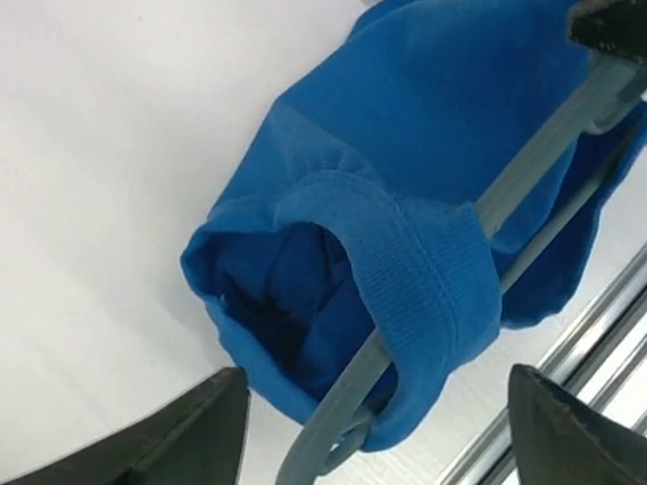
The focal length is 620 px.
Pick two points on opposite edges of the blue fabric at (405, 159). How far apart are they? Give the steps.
True span ≈ 18.0 cm
Opposite edges: (325, 62), (538, 321)
Span in the image = sqrt((538 - 325)^2 + (321 - 62)^2) = 335 px
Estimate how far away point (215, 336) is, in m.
0.35
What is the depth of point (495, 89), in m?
0.29
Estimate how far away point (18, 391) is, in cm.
34.0
